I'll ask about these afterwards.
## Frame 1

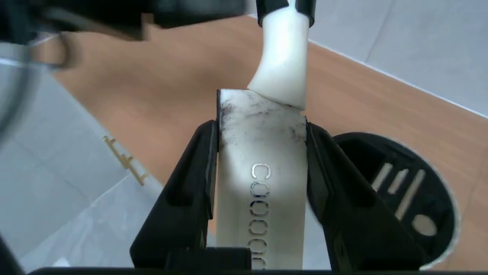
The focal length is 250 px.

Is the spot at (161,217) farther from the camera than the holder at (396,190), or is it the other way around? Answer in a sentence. The holder at (396,190) sits farther back.
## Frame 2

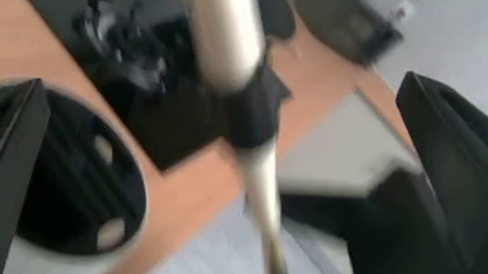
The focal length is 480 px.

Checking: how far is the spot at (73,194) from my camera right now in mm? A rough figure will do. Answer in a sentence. The depth is 294 millimeters.
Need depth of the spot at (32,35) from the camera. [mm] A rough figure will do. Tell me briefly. Approximately 638 millimeters.
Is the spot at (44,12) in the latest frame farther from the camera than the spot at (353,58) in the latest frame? No.
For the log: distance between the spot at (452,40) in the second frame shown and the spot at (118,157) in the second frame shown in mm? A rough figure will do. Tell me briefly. Roughly 1815 millimeters in a straight line.
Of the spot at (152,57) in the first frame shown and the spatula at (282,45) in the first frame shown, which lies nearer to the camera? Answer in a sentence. That would be the spatula at (282,45) in the first frame shown.
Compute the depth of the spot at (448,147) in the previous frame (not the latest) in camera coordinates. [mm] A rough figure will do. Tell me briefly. Around 532 millimeters.
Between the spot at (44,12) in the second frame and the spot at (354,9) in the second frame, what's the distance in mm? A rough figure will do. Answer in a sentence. They're about 1284 millimeters apart.
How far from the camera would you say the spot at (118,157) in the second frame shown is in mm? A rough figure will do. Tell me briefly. Looks like 336 millimeters.
